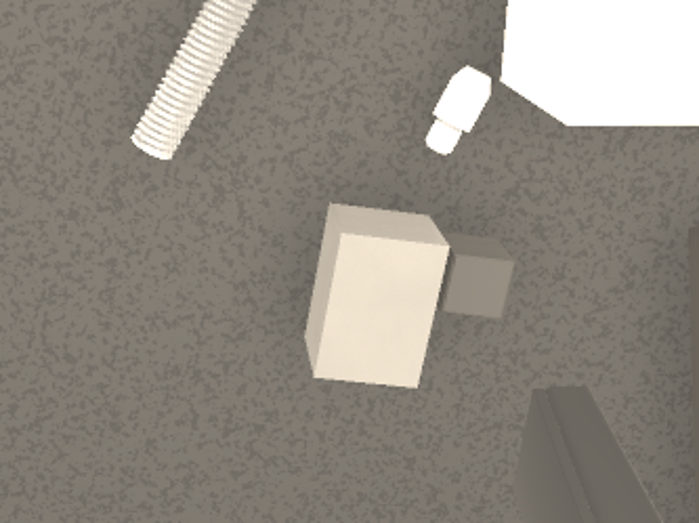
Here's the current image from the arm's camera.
[INFO] the block at [374, 295] lateral displacement relative to the gripper: Right 62 millimeters.
[INFO] the block at [685, 36] horizontal side vs hand: Right.
[INFO] the cube at [475, 276] fingertip range: 298 millimeters.
[INFO] the plug at [458, 108] left-right relation to gripper: Right.
[INFO] lateral correction for the point at [324, 295]: Right 41 millimeters.
[INFO] fingertips to the block at [685, 36] along approach axis: 210 millimeters.
[INFO] the bolt at [221, 17] distance (gripper tips): 259 millimeters.
